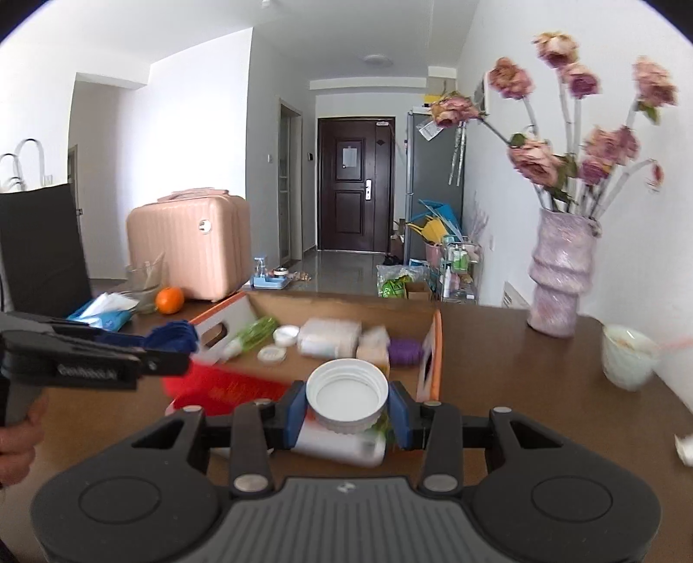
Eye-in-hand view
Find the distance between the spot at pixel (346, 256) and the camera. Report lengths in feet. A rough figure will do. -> 15
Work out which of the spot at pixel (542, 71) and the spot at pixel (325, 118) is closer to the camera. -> spot at pixel (542, 71)
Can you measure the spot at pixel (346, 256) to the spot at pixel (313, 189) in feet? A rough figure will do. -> 4
